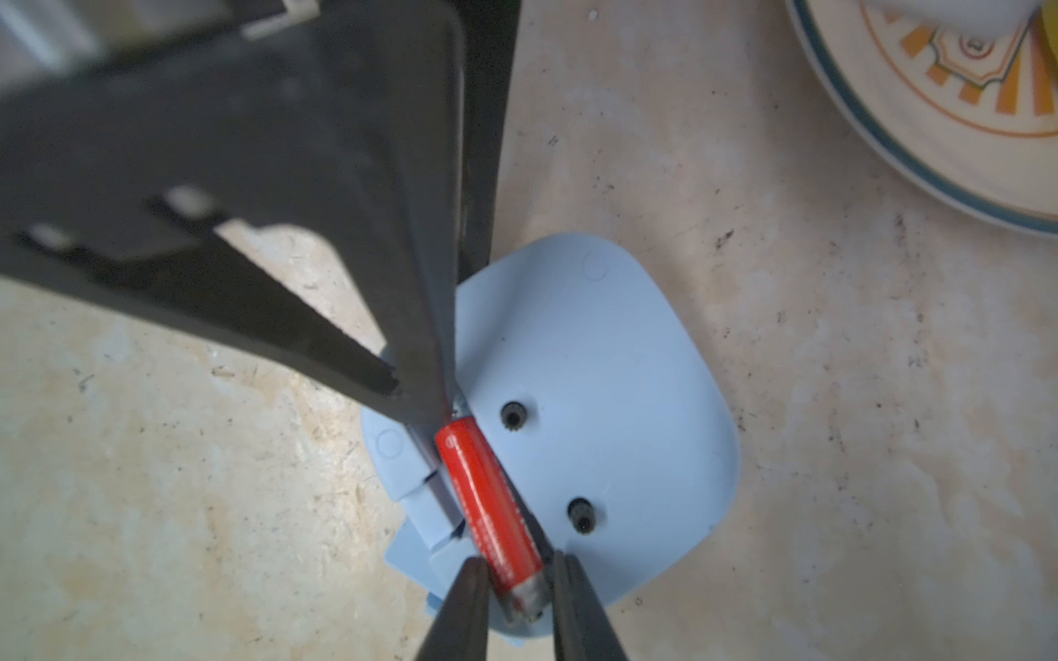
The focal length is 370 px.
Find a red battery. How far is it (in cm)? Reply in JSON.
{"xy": [497, 526], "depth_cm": 9.3}
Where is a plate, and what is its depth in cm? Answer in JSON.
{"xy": [949, 99], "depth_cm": 12.6}
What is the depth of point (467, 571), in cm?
8.5
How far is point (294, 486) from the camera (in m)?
0.138
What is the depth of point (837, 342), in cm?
13.5
